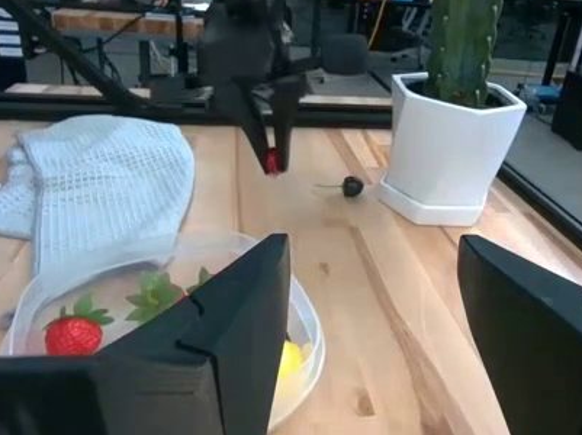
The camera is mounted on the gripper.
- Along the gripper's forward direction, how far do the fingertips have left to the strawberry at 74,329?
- The strawberry at 74,329 is 135 mm ahead.
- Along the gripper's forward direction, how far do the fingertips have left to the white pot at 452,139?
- The white pot at 452,139 is 333 mm ahead.
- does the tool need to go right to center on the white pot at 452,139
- Yes.
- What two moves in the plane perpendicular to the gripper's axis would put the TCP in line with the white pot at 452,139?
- Go 93 mm right and 73 mm down.
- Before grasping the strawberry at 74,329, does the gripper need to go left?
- Yes.
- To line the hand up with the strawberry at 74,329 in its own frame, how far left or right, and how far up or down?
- Move 172 mm left and 133 mm down.
